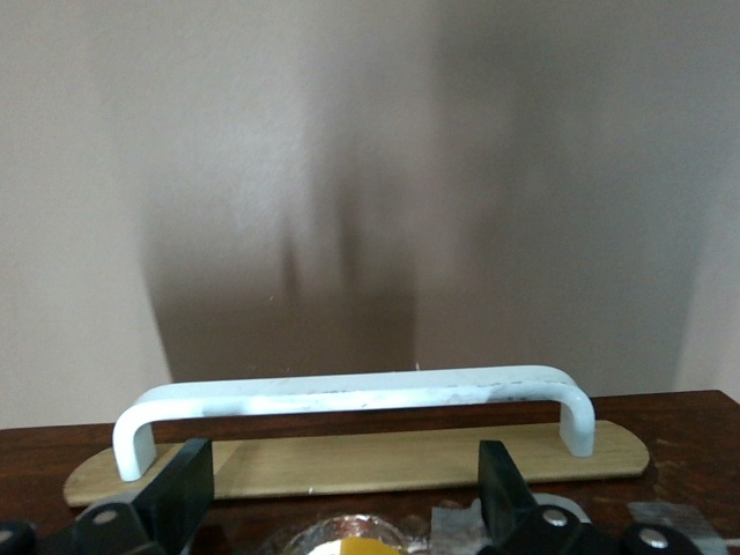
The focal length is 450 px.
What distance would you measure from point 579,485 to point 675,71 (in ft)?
0.763

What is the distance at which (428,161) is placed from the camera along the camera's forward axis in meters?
0.266

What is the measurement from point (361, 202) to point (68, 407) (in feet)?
0.861

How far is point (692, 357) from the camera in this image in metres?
0.313

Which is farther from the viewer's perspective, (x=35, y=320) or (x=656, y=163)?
(x=35, y=320)

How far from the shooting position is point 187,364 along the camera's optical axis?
1.032 ft

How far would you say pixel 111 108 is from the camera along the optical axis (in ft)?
0.839

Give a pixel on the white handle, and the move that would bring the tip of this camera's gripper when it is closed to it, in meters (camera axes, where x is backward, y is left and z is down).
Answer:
(353, 400), offset (0.011, -0.003, -0.022)

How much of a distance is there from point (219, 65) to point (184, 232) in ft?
0.333

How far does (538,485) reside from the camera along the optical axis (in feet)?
0.518

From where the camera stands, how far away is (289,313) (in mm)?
301

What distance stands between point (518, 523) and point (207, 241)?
241mm

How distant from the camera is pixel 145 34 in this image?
0.243 meters

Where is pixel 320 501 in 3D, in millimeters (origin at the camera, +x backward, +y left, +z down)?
(-153, 18, 75)

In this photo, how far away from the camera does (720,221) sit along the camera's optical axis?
0.279 metres

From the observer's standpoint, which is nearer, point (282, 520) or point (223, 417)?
point (282, 520)

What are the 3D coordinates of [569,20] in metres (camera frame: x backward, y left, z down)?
(-0.240, -0.106, -0.142)

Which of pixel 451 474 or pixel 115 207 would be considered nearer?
pixel 451 474
